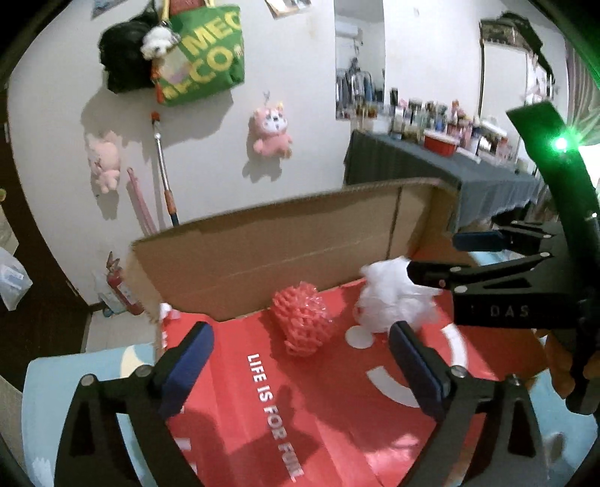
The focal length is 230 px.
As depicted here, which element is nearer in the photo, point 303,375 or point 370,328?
point 303,375

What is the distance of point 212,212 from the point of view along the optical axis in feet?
3.445

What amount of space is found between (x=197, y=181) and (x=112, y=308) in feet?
3.285

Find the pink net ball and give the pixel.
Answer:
(301, 318)

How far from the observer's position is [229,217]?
7.26 inches

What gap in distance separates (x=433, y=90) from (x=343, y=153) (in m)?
0.780

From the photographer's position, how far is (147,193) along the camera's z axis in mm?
856

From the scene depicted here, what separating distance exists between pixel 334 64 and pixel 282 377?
116.5cm

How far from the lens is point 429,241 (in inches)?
11.39

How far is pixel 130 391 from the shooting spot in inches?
2.05

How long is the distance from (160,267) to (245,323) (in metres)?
0.120

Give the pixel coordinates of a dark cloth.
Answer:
[442, 169]

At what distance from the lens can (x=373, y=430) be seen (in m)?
0.161

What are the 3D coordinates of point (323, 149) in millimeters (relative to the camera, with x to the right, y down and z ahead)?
(115, -548, 1040)

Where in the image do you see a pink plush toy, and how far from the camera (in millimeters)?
(272, 131), 817 millimeters

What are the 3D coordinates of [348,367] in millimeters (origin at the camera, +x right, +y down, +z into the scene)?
(50, 110, 214)

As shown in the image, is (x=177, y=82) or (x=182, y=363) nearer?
(x=182, y=363)

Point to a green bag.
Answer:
[202,56]

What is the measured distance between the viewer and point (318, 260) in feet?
0.831

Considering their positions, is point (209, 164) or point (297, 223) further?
point (209, 164)

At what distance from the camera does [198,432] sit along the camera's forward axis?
140mm
